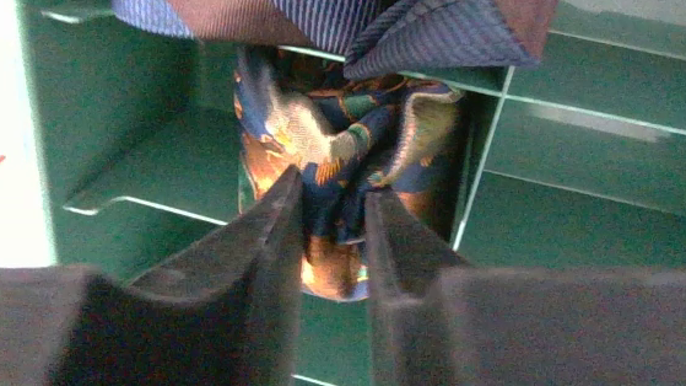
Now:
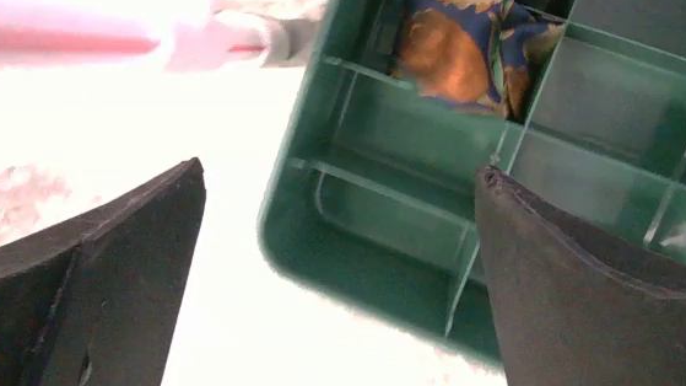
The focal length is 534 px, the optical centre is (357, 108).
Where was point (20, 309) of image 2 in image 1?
on the gripper
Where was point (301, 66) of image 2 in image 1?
hidden
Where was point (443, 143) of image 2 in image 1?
hidden
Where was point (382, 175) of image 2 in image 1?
hidden
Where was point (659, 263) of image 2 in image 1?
on the gripper
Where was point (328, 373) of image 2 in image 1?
out of view
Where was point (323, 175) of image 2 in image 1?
hidden
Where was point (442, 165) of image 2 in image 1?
hidden
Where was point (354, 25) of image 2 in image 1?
[136, 95]
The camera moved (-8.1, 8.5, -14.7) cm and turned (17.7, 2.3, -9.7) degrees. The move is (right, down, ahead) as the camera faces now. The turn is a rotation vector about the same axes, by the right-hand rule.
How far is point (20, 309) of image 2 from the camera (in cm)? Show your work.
In image 1: it moves with the camera, so can't triangulate
Estimated depth ≈ 6.9 cm
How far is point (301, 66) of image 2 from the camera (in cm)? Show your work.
In image 1: hidden, so can't triangulate
Estimated depth ≈ 37.0 cm
